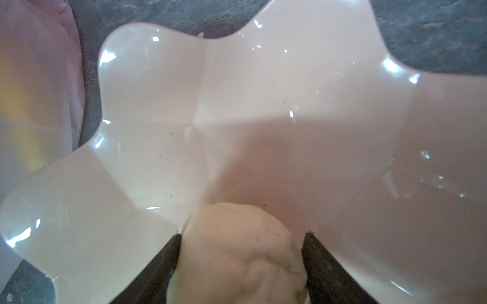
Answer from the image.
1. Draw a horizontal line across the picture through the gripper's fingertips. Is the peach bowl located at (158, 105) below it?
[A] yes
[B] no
[B] no
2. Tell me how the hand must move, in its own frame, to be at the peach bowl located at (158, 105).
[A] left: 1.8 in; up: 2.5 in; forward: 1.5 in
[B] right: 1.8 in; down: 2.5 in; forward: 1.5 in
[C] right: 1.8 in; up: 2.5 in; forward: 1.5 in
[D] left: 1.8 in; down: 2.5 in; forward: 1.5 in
[A] left: 1.8 in; up: 2.5 in; forward: 1.5 in
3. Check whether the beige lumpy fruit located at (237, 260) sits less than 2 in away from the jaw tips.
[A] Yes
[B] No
[A] Yes
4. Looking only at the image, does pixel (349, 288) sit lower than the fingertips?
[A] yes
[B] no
[A] yes
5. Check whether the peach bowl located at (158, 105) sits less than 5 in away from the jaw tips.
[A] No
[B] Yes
[B] Yes
